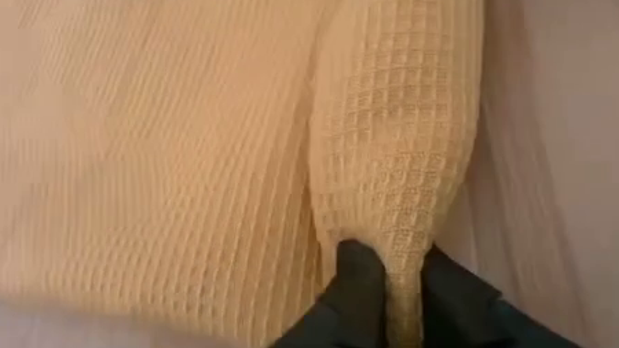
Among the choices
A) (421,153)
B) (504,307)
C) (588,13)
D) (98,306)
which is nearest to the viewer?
(504,307)

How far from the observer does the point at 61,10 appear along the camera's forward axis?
0.660 ft

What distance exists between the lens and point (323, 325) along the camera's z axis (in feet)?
0.213

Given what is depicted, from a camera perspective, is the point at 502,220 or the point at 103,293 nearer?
the point at 502,220

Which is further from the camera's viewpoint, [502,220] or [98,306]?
[98,306]

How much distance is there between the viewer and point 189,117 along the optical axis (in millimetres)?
160

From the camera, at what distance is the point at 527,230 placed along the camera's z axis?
10.8 centimetres

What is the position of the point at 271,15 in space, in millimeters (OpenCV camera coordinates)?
(-13, -56, 164)

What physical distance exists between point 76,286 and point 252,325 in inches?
2.54

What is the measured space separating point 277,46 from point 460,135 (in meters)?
0.077

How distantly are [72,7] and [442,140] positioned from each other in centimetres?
17.3

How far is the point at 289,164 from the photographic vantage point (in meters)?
0.136

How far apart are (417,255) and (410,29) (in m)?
0.059

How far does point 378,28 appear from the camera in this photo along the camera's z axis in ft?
0.385

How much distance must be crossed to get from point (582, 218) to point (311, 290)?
7.3 cm

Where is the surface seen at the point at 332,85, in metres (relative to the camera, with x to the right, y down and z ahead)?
(0.006, -0.024, 0.122)

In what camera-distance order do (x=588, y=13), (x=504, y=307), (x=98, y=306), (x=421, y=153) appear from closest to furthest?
(x=504, y=307)
(x=421, y=153)
(x=588, y=13)
(x=98, y=306)

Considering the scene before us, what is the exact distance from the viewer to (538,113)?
0.119 metres

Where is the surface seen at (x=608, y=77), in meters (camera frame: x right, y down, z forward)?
(0.082, -0.027, 0.115)

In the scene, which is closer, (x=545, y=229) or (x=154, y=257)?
(x=545, y=229)

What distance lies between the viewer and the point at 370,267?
0.087m

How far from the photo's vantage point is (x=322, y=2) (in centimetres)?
15.5
